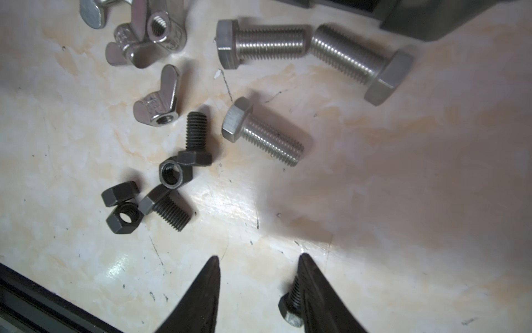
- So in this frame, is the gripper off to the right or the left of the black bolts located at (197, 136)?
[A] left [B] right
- [B]
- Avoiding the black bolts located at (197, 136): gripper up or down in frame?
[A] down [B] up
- [A]
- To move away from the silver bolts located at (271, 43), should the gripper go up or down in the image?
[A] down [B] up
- [A]
